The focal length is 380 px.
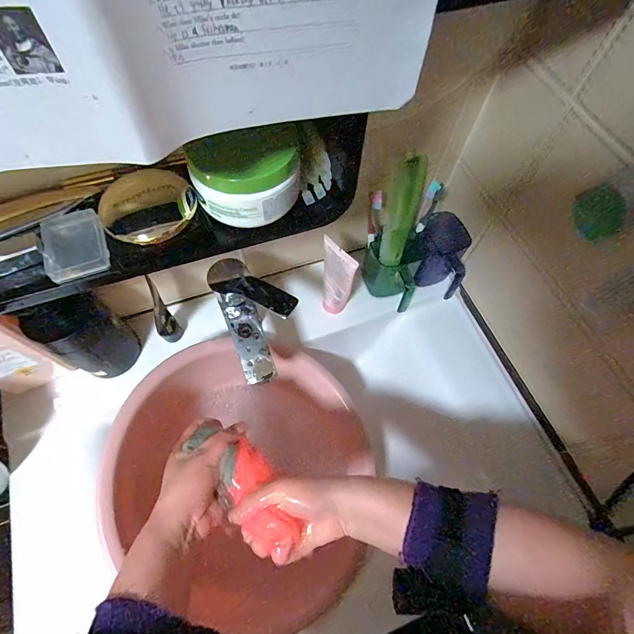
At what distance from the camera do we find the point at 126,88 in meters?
0.154

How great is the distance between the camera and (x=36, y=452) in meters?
0.518

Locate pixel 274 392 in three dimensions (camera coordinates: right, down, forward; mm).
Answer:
(-67, 121, 601)

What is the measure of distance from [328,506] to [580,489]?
1.193 ft

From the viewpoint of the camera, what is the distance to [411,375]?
630mm

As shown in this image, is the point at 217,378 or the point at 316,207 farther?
the point at 217,378

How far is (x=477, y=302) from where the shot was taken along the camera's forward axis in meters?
0.599

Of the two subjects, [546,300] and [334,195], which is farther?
[546,300]

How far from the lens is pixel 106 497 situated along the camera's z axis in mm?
381

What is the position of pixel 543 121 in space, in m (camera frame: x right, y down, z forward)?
(0.242, -0.208, 0.403)

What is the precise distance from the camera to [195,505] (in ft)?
1.144

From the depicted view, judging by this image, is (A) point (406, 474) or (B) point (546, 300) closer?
(B) point (546, 300)

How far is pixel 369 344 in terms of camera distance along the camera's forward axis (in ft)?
2.234

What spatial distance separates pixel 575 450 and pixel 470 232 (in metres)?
0.326

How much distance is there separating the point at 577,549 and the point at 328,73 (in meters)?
0.366

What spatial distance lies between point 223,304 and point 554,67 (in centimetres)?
43.4

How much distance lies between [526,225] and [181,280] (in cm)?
46.7

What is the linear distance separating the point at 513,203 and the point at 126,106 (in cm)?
45.9

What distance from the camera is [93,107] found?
0.159 metres

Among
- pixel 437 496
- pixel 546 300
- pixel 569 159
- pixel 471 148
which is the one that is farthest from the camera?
pixel 471 148

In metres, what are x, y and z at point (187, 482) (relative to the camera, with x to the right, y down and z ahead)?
(-0.121, 0.155, 0.354)

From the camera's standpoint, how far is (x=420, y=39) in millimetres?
183

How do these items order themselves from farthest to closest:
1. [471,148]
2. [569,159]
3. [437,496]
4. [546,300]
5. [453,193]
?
[453,193] → [471,148] → [546,300] → [569,159] → [437,496]
